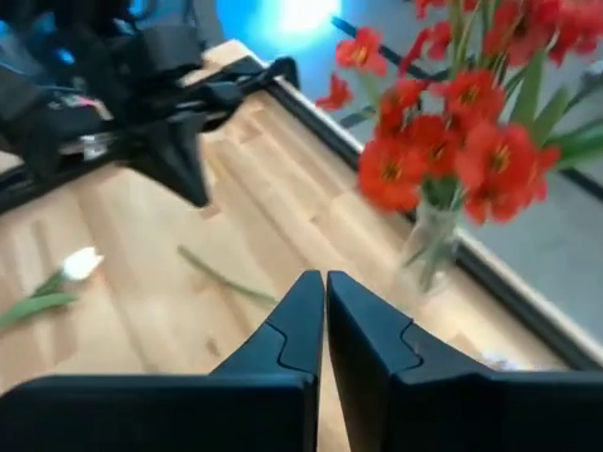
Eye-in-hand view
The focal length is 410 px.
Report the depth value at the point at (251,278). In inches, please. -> around 19.1 inches
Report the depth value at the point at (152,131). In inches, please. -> around 12.7 inches
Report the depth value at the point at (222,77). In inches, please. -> around 27.8 inches
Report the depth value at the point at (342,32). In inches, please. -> around 94.8 inches
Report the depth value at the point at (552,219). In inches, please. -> around 58.7 inches
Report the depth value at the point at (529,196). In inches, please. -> around 8.2 inches
